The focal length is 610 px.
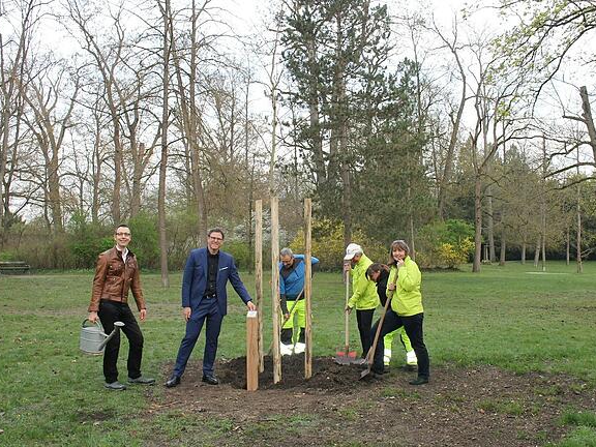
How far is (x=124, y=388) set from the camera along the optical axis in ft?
23.1

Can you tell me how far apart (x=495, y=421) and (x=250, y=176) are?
26850 mm

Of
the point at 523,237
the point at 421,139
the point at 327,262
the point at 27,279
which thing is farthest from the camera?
the point at 523,237

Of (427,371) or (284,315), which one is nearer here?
(427,371)

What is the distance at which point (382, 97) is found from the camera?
23063mm

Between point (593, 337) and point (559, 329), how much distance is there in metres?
1.22

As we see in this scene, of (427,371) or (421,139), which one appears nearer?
(427,371)

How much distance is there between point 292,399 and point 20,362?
14.2ft

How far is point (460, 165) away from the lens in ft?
145

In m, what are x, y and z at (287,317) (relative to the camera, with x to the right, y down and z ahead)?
(-0.15, 1.31, 8.49)

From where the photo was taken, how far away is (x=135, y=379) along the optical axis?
24.3 ft

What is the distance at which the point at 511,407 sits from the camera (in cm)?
598

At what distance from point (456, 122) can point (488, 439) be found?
3549 cm

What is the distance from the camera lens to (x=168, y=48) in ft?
74.4

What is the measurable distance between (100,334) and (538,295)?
18.3m

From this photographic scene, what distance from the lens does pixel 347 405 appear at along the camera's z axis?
20.4ft

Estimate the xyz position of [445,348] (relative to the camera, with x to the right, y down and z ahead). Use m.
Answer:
(2.33, 1.97, 9.44)

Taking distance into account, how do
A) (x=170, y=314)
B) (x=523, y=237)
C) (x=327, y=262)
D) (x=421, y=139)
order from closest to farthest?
(x=170, y=314) → (x=421, y=139) → (x=327, y=262) → (x=523, y=237)

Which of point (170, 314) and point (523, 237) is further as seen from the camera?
point (523, 237)

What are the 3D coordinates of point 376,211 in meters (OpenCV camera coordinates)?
(3.10, -0.47, 23.89)

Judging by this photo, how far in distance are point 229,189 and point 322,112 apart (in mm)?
6185

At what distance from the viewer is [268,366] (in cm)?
825

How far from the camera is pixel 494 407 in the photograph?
19.8ft
